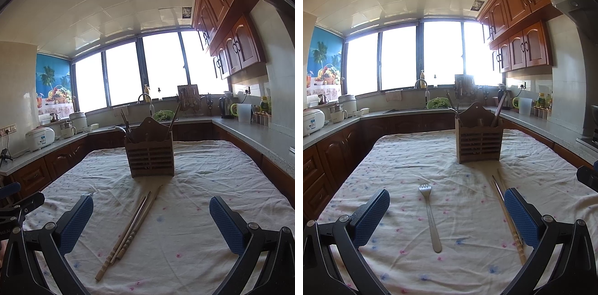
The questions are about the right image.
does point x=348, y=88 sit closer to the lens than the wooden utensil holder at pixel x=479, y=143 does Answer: Nope.
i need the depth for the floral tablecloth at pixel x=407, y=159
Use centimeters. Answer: 46.6 centimeters.
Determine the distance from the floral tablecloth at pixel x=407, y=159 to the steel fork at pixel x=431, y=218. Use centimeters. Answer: 27.2 centimeters.
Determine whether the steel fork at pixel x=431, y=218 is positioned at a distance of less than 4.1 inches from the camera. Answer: Nope.
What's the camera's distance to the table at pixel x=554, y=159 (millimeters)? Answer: 428 millimeters.
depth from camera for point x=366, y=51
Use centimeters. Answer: 155.9 centimeters.
